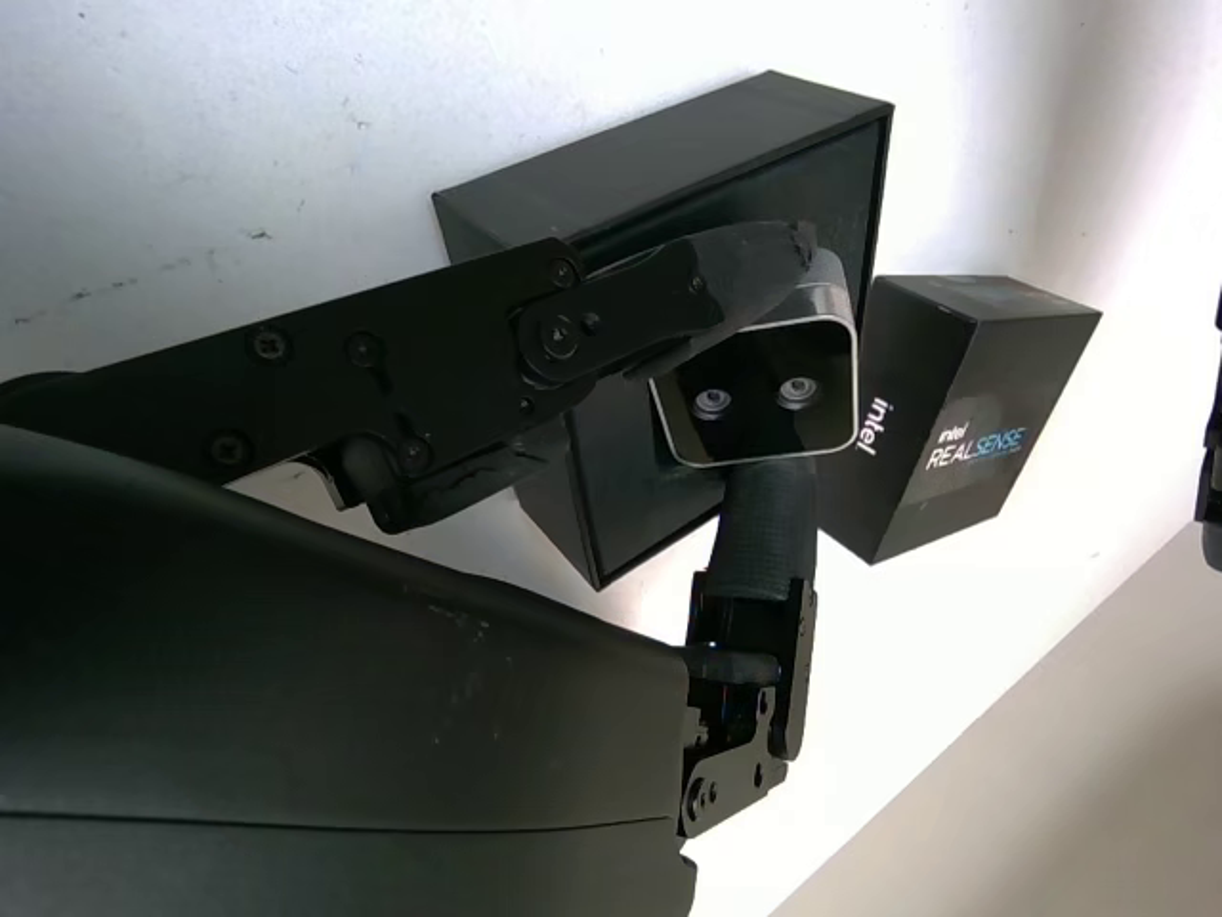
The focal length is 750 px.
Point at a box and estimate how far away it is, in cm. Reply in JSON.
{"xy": [969, 358], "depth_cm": 22.4}
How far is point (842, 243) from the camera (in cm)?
16.4
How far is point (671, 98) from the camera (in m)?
0.164
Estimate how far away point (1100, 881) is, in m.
0.829
